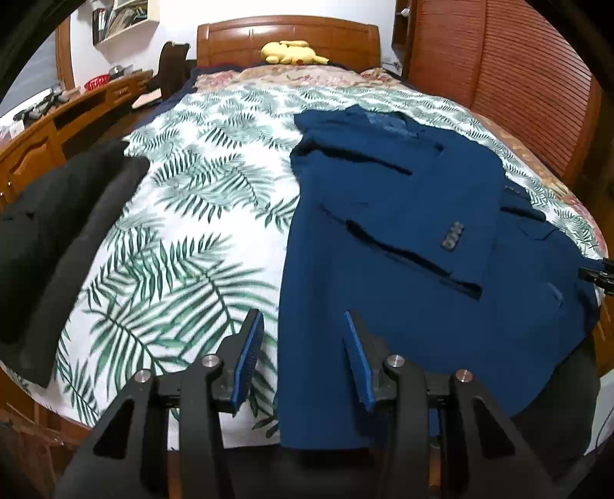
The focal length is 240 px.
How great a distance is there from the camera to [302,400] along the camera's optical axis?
97 millimetres

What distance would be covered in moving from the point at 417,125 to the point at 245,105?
1.599 feet

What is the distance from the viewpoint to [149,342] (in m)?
0.12

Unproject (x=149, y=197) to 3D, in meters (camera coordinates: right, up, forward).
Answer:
(-0.204, 0.076, 0.254)

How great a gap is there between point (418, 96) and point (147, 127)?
42.46 inches

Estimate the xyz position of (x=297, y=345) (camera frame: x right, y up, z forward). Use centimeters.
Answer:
(-0.4, -4.5, 11.4)

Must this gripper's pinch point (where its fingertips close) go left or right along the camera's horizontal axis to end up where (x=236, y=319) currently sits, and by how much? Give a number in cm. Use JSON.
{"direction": "left", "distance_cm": 4.2}

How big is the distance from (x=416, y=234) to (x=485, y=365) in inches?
5.13

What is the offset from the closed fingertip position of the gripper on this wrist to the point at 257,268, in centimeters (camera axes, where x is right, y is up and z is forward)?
(-3.6, 2.5, 4.6)

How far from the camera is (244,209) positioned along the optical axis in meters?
0.24

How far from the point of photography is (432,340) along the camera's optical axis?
0.12 metres

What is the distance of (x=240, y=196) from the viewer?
0.27m

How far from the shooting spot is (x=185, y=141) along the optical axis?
15.84 inches

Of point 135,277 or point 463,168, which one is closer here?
point 135,277

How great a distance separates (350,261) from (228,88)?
1.08m

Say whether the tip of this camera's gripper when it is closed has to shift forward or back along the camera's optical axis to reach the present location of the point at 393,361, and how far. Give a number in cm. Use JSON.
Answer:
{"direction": "back", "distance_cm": 5.5}

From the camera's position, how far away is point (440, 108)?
2.226ft

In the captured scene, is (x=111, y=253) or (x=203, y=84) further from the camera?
(x=203, y=84)

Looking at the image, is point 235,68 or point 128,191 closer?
point 128,191

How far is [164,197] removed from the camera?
0.26 metres

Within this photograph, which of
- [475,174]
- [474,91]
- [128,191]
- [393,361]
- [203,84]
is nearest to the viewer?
[393,361]

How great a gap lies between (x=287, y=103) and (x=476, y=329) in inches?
27.63

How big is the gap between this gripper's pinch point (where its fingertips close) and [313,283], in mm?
22

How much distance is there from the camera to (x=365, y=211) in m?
0.23

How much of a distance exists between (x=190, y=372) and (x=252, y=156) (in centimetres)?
33.7

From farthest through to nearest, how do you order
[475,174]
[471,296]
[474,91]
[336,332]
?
1. [474,91]
2. [475,174]
3. [471,296]
4. [336,332]

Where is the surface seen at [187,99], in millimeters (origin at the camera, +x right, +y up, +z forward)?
(-500, 657, 743)
